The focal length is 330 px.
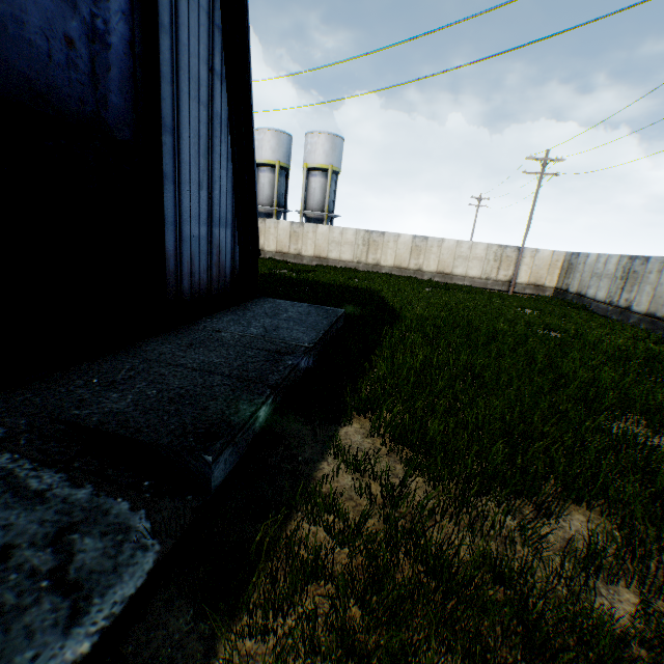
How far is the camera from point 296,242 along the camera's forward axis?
30609 millimetres

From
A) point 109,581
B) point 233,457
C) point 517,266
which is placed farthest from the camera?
point 517,266

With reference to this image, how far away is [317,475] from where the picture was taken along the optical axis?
4.41 meters

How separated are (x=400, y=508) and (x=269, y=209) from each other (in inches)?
1433

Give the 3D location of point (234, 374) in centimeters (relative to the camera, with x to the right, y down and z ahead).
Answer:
(-161, 70, 552)

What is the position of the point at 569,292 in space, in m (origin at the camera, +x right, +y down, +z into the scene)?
(17.62, -2.97, 24.67)

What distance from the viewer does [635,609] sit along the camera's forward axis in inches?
119

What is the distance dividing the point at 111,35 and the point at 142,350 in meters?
5.08

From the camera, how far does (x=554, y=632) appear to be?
8.09 ft

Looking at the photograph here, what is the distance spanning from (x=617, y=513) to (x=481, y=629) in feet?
10.3

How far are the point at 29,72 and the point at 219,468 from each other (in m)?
5.57

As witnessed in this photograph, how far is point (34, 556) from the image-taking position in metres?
2.64

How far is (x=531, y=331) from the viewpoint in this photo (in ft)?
41.0

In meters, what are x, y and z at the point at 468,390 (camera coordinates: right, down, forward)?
(2.96, 1.27, 7.21)

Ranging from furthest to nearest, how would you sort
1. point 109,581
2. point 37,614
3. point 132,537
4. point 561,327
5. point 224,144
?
point 561,327 → point 224,144 → point 132,537 → point 109,581 → point 37,614

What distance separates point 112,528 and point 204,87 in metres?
8.79

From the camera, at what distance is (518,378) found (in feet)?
26.2

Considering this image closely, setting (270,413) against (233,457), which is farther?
(270,413)

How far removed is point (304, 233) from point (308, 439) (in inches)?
1076

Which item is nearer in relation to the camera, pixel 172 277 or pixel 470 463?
pixel 470 463

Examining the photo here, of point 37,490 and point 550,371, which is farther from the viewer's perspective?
point 550,371

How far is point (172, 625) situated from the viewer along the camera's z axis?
2617 mm

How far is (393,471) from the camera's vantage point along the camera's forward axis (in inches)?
183
